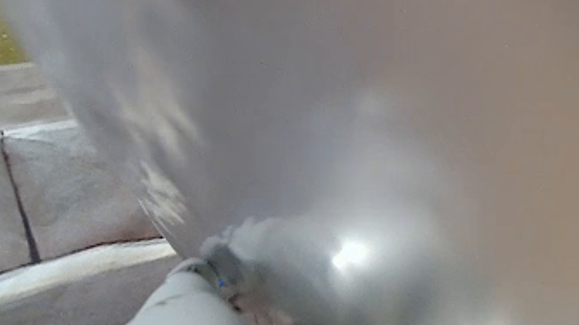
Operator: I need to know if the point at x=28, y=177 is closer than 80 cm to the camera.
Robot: Yes.
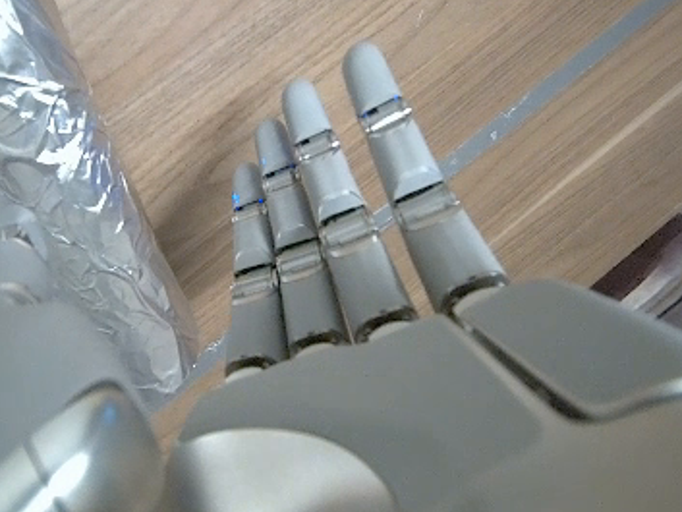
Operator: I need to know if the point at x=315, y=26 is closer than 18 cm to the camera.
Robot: No.
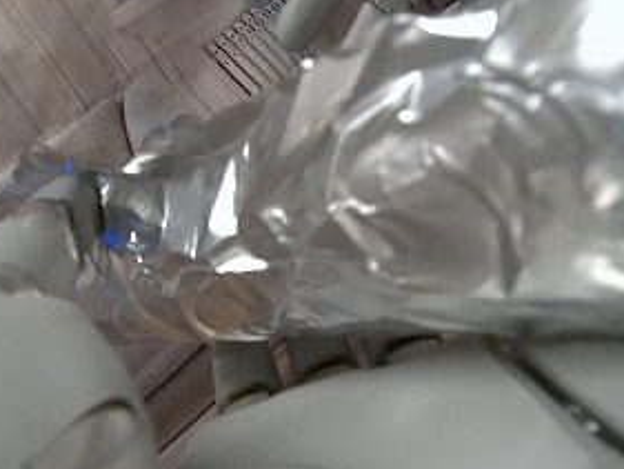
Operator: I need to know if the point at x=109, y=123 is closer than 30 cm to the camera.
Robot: No.
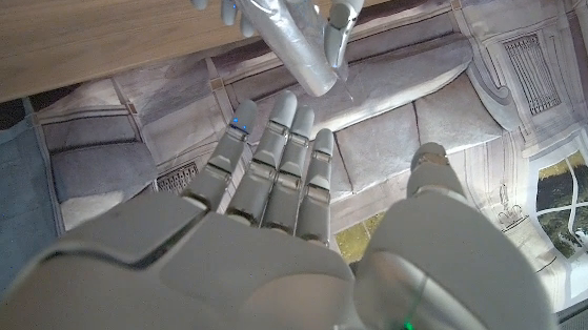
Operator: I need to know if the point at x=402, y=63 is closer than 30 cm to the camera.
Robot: No.
